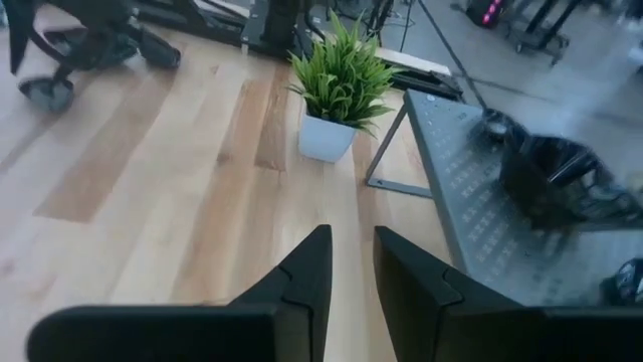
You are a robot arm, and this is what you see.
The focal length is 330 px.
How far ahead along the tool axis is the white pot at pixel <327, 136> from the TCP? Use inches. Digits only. 11.9
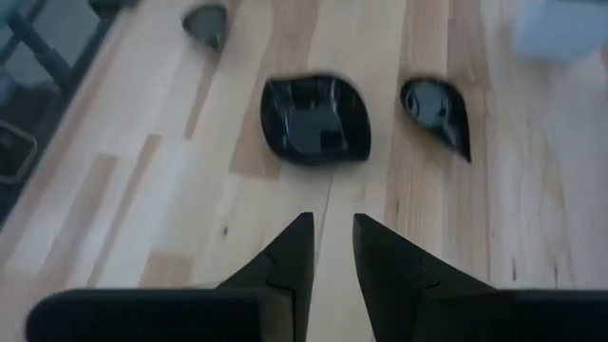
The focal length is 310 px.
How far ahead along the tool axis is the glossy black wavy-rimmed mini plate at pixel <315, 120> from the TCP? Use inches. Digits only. 6.1
